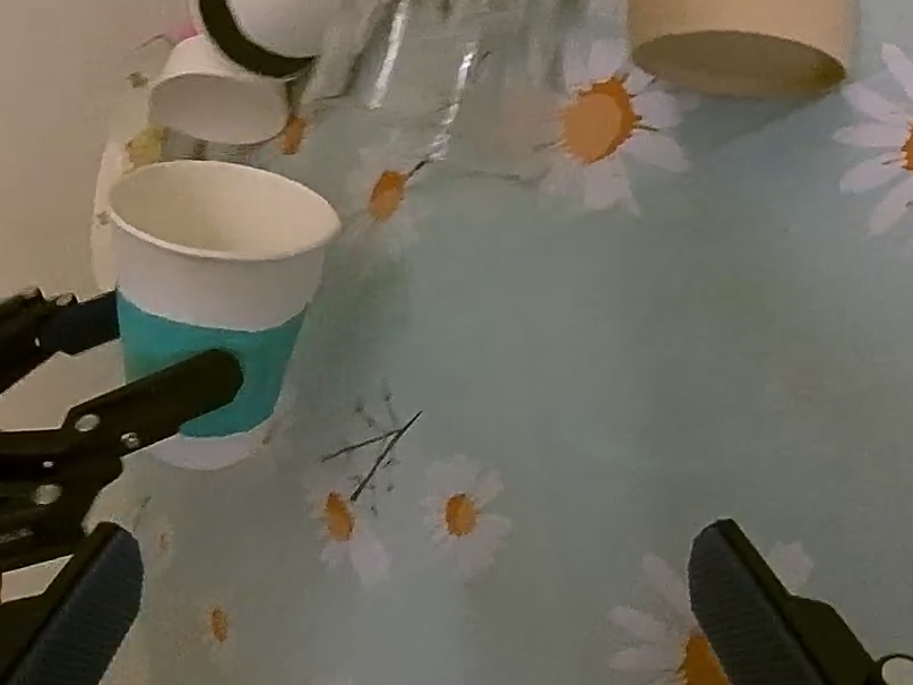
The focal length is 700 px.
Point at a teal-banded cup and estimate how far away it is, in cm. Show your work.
Pixel: (233, 231)
Edges: (116, 280), (294, 344)
Apparent span = √((294 - 116)² + (344 - 280)²) = 189 px
Physical span ≈ 6.0 cm
Distance from the camera = focal length × physical span / apparent span = 700 × 6.0 / 189 = 22.2 cm
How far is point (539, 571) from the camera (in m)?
0.201
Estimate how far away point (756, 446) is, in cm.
15.1
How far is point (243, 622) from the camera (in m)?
0.351
